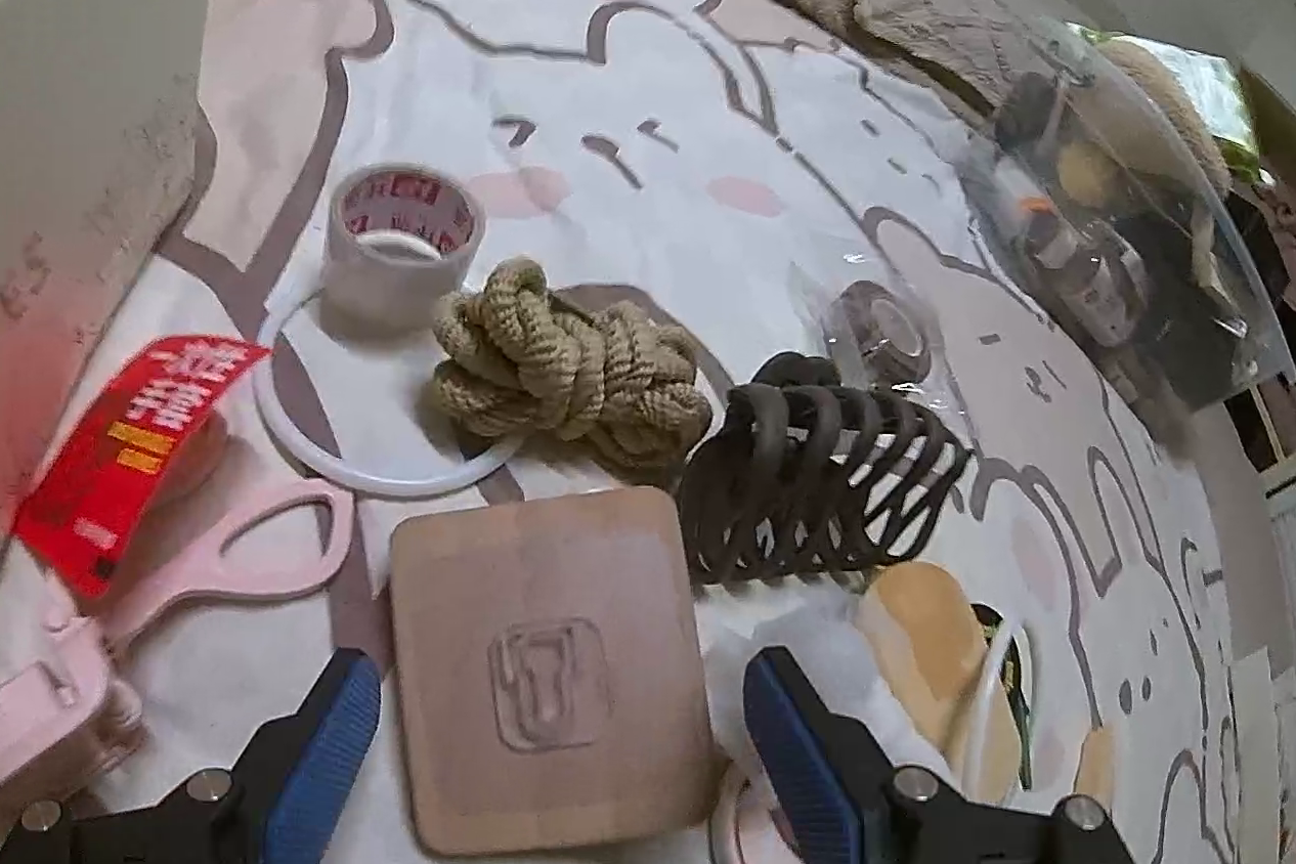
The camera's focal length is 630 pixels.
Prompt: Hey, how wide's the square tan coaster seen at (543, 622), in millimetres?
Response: 64 millimetres

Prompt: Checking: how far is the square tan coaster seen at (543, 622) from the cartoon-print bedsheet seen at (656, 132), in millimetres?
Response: 257 millimetres

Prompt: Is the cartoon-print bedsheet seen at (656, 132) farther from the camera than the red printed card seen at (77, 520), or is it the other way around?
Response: the cartoon-print bedsheet

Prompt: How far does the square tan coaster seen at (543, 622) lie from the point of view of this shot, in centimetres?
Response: 12.7 centimetres

